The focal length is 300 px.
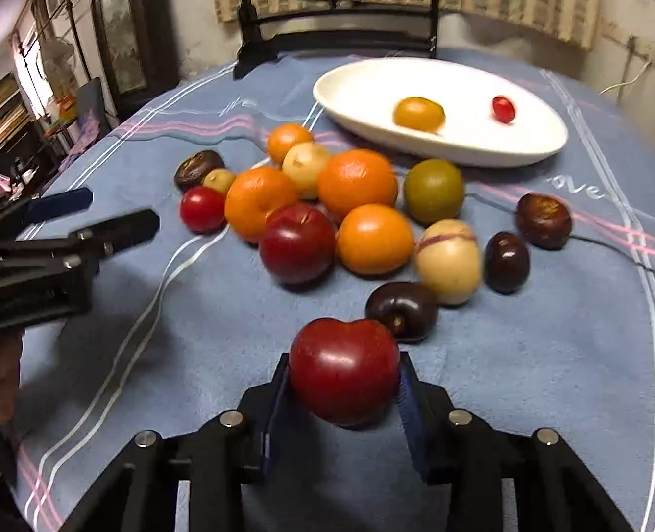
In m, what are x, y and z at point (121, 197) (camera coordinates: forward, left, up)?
(0.246, 0.208, 0.071)

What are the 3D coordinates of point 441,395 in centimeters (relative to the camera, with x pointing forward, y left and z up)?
(8.4, -3.5, -4.0)

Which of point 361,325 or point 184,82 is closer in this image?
point 361,325

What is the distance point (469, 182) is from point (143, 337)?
0.23m

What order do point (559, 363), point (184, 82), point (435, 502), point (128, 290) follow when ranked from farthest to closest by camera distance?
point (184, 82)
point (128, 290)
point (559, 363)
point (435, 502)

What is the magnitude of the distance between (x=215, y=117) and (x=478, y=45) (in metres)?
0.99

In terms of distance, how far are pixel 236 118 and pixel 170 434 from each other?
0.29 meters

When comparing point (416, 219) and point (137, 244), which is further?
point (416, 219)

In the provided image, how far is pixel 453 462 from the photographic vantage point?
0.06 m

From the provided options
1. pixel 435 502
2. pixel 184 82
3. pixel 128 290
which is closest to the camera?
pixel 435 502

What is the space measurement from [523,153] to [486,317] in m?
0.12

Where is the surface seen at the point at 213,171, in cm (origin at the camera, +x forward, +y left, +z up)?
(20.4, 8.5, 7.0)

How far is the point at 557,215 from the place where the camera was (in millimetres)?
144

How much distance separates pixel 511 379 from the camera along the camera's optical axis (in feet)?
0.36

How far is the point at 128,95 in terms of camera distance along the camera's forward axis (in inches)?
49.43

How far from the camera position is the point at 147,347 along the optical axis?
0.463 feet

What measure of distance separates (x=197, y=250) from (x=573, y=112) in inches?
18.51

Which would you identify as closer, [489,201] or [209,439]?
[209,439]

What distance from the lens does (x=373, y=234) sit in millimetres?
139

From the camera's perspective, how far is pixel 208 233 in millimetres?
191

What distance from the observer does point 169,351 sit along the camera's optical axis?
0.14 m

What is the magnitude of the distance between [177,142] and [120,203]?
103mm

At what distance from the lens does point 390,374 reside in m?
0.10
